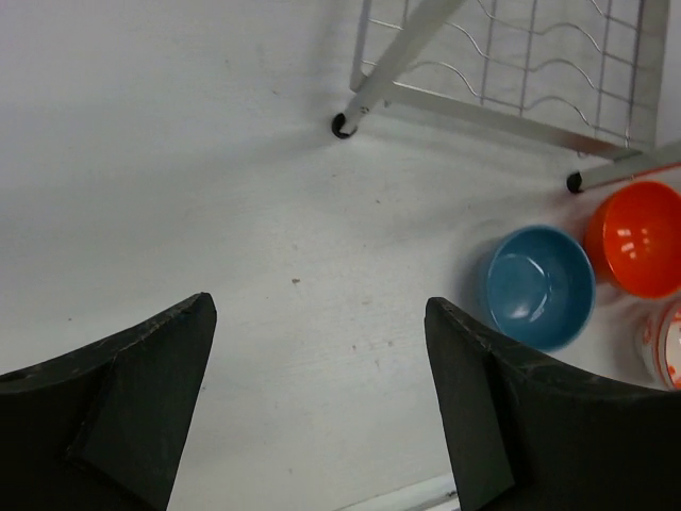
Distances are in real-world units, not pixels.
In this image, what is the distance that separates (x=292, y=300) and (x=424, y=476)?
207mm

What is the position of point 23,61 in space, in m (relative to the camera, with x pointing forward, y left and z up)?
(0.329, 0.246, 0.158)

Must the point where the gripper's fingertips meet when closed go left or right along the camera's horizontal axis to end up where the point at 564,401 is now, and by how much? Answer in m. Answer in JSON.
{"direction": "right", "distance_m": 0.038}

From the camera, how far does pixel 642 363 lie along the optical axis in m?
0.450

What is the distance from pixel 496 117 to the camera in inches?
13.84

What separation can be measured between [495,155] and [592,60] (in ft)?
0.407

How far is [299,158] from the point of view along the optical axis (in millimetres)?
375

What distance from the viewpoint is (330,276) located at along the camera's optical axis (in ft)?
1.236

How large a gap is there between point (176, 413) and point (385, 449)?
309 mm

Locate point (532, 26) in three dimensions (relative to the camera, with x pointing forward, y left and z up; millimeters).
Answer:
(385, -186, 217)

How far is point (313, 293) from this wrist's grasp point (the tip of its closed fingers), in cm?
22.4

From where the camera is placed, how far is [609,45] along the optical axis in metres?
0.403

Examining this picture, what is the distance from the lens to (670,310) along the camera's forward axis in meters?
0.400

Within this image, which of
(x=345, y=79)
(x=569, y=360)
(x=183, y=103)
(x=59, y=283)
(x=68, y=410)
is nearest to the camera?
(x=68, y=410)

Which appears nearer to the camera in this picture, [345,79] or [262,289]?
[262,289]

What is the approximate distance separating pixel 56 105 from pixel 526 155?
17.09 inches

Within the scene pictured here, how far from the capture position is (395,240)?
1.287 feet

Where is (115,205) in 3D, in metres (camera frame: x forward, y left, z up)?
(0.339, 0.177, 0.044)

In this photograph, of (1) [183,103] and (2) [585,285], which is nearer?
(1) [183,103]

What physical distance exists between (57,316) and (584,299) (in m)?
0.462

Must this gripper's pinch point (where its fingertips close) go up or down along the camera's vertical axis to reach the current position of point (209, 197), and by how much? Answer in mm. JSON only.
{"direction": "up", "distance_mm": 70}

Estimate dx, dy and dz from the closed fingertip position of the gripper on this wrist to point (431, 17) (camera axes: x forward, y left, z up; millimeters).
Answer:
(63, -56, 141)

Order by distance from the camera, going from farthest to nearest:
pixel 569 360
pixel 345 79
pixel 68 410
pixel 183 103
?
pixel 569 360 → pixel 345 79 → pixel 183 103 → pixel 68 410

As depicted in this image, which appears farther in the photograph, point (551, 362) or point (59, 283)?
point (59, 283)

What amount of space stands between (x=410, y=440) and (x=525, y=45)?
1.250 ft

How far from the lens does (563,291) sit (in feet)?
1.344

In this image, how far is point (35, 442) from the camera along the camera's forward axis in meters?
0.063
